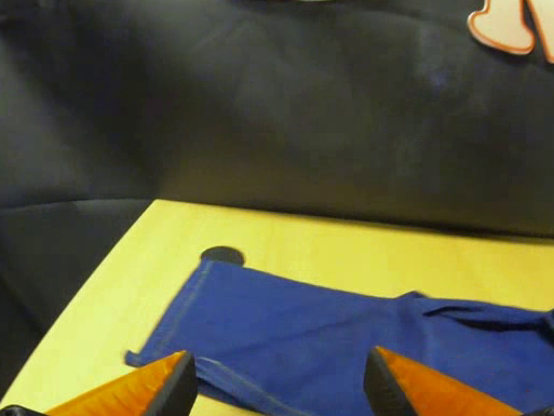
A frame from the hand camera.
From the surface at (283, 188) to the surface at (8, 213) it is 48.1cm.
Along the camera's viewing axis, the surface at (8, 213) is 47.0cm out.
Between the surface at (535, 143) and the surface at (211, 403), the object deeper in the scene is the surface at (535, 143).
